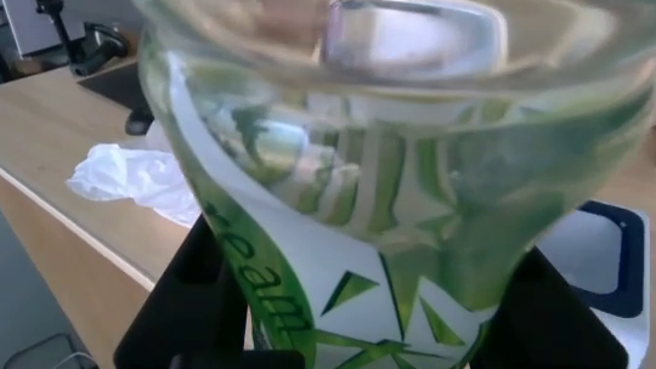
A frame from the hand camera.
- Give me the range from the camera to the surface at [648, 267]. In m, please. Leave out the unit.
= 0.236
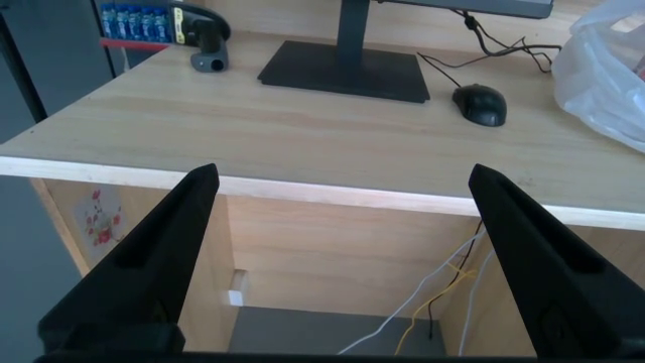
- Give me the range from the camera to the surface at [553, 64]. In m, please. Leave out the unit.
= 0.480
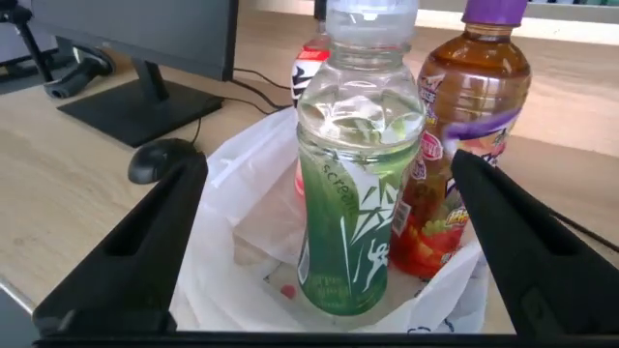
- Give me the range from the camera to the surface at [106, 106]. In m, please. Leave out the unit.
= 0.544
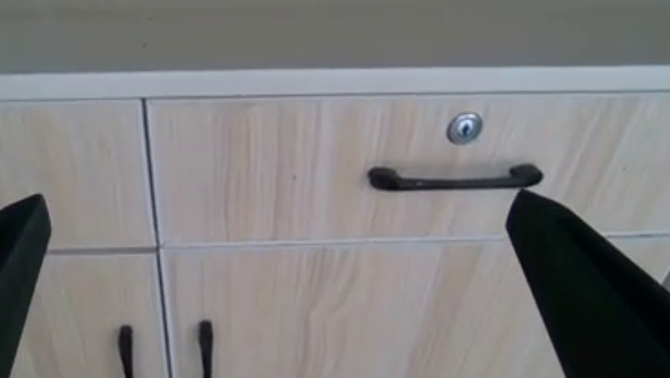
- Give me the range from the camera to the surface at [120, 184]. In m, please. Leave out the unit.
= 0.429
